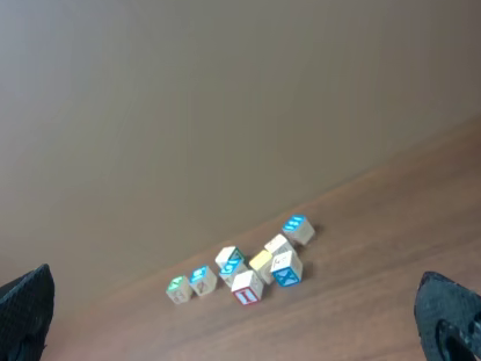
In the photo, the bird cube at (286,262) is found to the right of the gripper.
To be level with the bird cube at (286,262), the gripper must still advance 31 cm.
